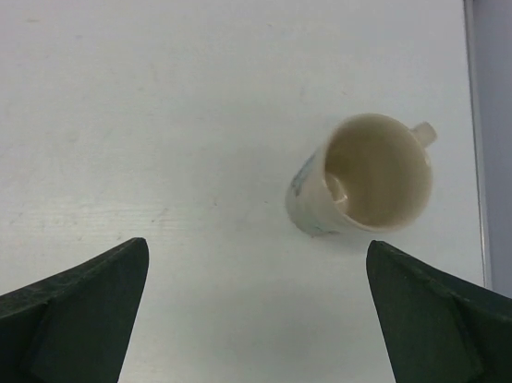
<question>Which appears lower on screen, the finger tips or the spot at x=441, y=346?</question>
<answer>The spot at x=441, y=346 is lower in the frame.</answer>
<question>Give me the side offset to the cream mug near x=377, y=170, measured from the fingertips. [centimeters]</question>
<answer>Probably 10.7 cm to the right.</answer>
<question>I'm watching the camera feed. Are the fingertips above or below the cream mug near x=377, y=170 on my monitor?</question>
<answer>In the camera image, the fingertips are below the cream mug near x=377, y=170.</answer>
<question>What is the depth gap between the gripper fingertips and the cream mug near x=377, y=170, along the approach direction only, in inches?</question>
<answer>6.1 in or so.</answer>
